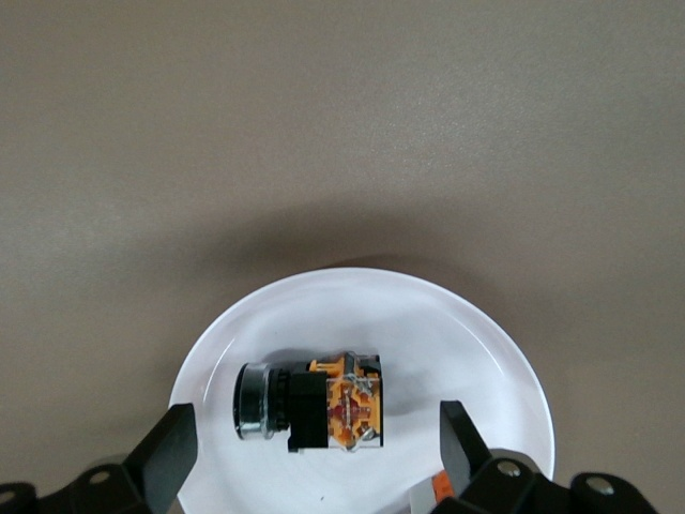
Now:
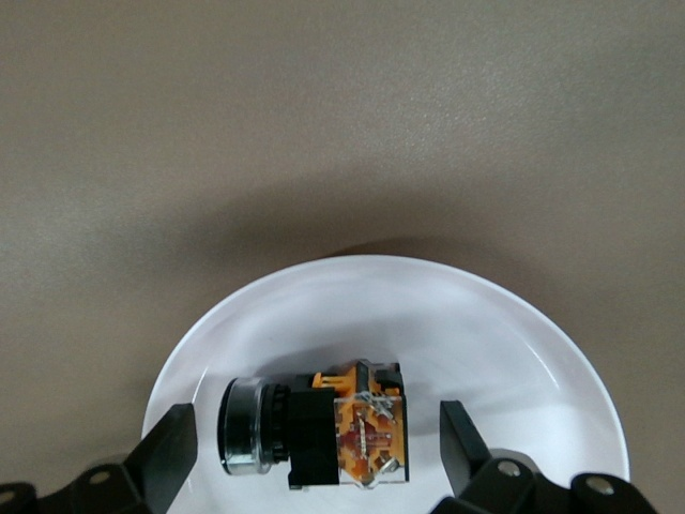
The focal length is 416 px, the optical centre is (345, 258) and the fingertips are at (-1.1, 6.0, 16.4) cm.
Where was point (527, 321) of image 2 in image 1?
[480, 324]
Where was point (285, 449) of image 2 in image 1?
[286, 419]
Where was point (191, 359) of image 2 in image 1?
[209, 348]
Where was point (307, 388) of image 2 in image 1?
[305, 371]
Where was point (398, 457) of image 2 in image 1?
[375, 427]
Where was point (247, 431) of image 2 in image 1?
[257, 403]
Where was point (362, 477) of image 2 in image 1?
[346, 442]
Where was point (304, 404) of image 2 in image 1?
[302, 383]
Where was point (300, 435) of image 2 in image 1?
[298, 407]
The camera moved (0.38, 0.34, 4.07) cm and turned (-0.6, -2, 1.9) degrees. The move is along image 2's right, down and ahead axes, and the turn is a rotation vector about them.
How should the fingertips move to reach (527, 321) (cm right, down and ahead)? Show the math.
In image 1: (480, 324)
Lens distortion: small
With the camera's turn undone = (480, 324) rotated by (0.6, 2, -1.9) degrees = (498, 316)
Disparity in x = 498 − 527 = -29 px
Pixels from centre = 498 − 345 = 153 px
Depth = (focal length × move right − pixels from centre × move ahead) ÷ disparity = (416 × 0.38 − 153 × 4.07) ÷ (-29) = (158.08 − 622.71) ÷ (-29) = -464.63 ÷ (-29) = 16.0 cm
Right of the camera = (x − centre x) × depth ÷ focal length = (527 − 345) × 16.0 ÷ 416 = 7.0 cm
Down from the camera = (y − centre y) × depth ÷ focal length = (321 − 258) × 16.0 ÷ 416 = 2.4 cm
Offset = (right, down, depth) − fingertips = (7.0, 2.4, 16.0) − (-1.1, 6.0, 16.4) = (8.1, -3.6, -0.4) cm
Between the fingers? no
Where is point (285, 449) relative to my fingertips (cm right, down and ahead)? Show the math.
In image 1: (286, 419)
Lens distortion: small
With the camera's turn undone = (286, 419) rotated by (0.6, 2, -1.9) degrees = (306, 415)
Disparity in y = 415 − 449 = -34 px
Pixels from centre = 415 − 258 = 157 px
Depth = (focal length × move down − pixels from centre × move ahead) ÷ disparity = (416 × 0.34 − 157 × 4.07) ÷ (-34) = (141.44 − 638.99) ÷ (-34) = -497.55 ÷ (-34) = 14.6 cm
Right of the camera = (x − centre x) × depth ÷ focal length = (285 − 345) × 14.6 ÷ 416 = -2.1 cm
Down from the camera = (y − centre y) × depth ÷ focal length = (449 − 258) × 14.6 ÷ 416 = 6.7 cm
Offset = (right, down, depth) − fingertips = (-2.1, 6.7, 14.6) − (-1.1, 6.0, 16.4) = (-1.0, 0.7, -1.8) cm
Between the fingers? yes
